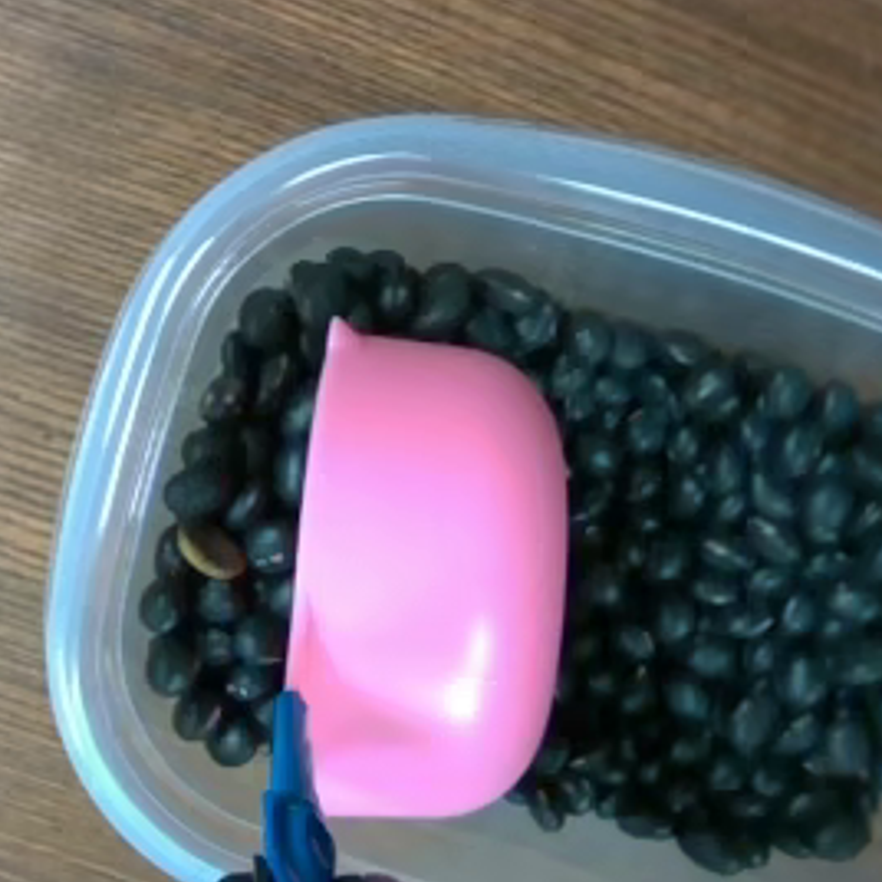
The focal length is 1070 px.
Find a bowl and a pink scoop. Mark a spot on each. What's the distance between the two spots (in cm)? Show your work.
Bowl: at (863, 320), depth ≈ 15.7 cm
Pink scoop: at (432, 528), depth ≈ 15.9 cm
Gap in the image plane ≈ 7.1 cm
Depth gap = 15.9 - 15.7 = 0.2 cm
Total distance = √(gap in the image plane² + depth gap²) = √(7.1² + 0.2²) = 7.1 cm
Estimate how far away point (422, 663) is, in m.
0.159
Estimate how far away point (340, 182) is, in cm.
14.3
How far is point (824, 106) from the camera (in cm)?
21.3
